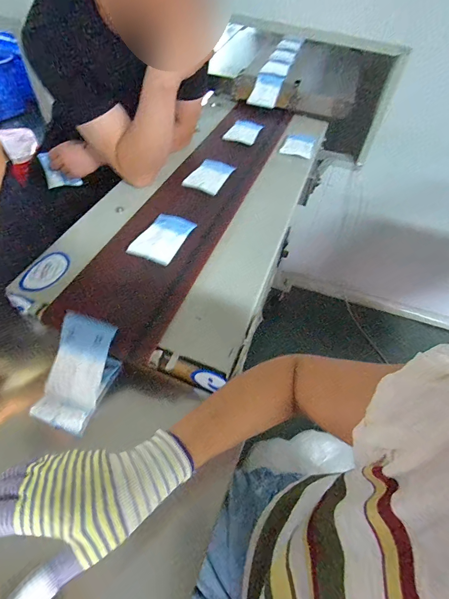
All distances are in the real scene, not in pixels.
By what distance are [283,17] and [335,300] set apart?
3.685 feet

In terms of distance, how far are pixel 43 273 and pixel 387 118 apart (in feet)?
3.626

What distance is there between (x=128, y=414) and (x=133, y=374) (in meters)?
0.473

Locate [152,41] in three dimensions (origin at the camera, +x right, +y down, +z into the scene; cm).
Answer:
(-14.1, -50.5, 62.7)

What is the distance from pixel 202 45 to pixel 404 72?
58.1cm

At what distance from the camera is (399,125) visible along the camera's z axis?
3.301 ft

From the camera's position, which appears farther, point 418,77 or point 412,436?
point 418,77

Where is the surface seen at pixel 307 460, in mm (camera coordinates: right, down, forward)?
(171, 331, 659)

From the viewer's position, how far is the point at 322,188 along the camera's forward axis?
1.342m

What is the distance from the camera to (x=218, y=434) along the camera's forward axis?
0.357 metres

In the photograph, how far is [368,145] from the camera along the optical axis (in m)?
1.186

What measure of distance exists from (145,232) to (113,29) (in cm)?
39.8

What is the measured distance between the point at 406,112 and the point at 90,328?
1038mm

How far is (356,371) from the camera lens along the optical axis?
34.1cm

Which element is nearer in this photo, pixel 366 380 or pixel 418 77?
pixel 366 380

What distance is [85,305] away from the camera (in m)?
0.571

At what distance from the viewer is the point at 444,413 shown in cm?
19.9

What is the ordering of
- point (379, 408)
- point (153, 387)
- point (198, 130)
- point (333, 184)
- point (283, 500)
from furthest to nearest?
point (333, 184) > point (198, 130) > point (153, 387) > point (283, 500) > point (379, 408)

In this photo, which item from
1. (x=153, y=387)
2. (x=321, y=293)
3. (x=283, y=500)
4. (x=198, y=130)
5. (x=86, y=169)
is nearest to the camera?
(x=283, y=500)

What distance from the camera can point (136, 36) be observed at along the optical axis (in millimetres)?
627

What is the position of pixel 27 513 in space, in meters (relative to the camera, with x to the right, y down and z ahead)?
(-0.140, 0.153, 0.228)

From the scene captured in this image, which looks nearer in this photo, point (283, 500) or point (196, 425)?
point (196, 425)

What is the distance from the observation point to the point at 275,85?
1031mm
